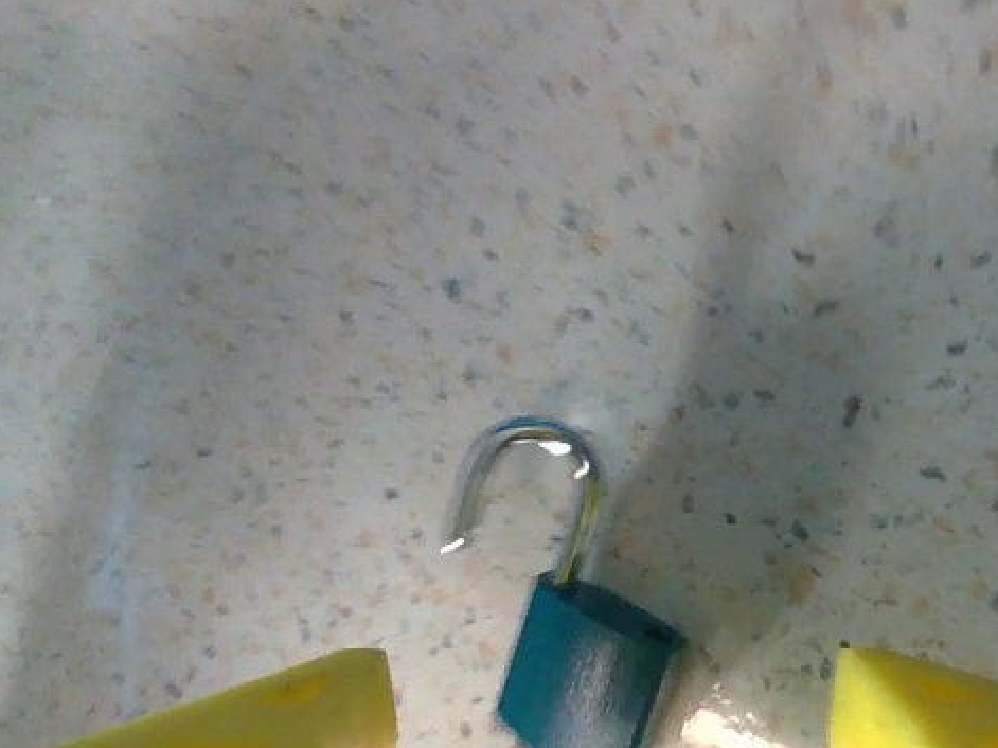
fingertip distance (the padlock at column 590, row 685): 27 millimeters
